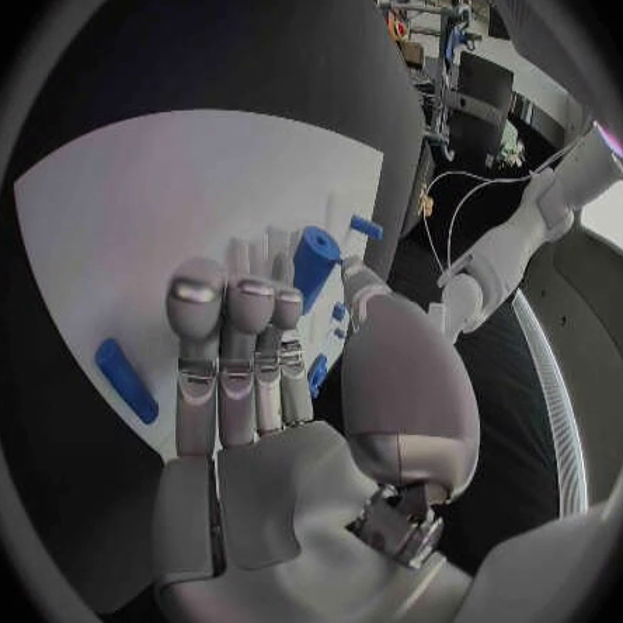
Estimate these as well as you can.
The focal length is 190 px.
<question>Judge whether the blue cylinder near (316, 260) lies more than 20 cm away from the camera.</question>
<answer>No</answer>
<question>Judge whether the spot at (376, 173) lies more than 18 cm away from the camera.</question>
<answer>Yes</answer>
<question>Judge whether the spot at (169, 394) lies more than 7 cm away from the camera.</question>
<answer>Yes</answer>
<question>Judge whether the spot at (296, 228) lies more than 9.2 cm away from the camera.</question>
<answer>Yes</answer>
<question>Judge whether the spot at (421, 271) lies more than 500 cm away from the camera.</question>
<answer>No</answer>
